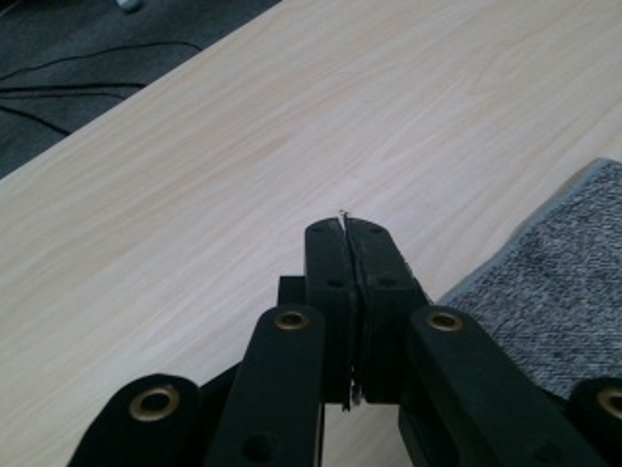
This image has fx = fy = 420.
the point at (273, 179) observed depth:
26.6 cm.
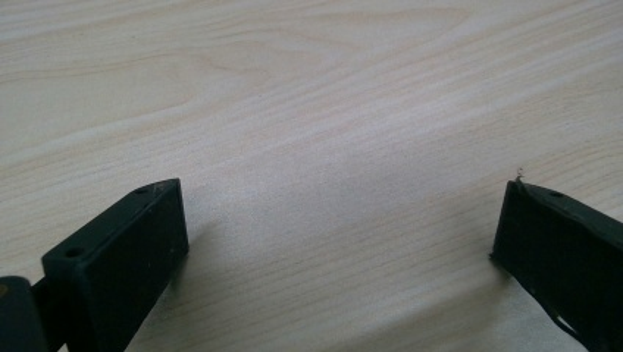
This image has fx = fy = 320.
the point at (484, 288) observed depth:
9.2 cm.
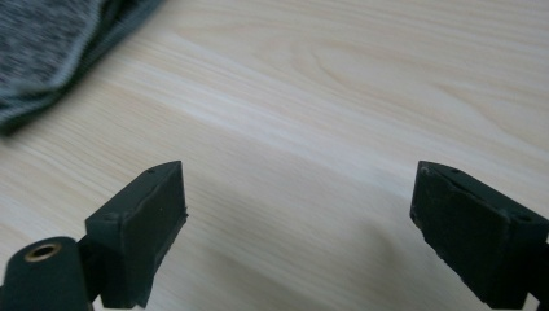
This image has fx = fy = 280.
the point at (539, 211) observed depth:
11.5 cm.
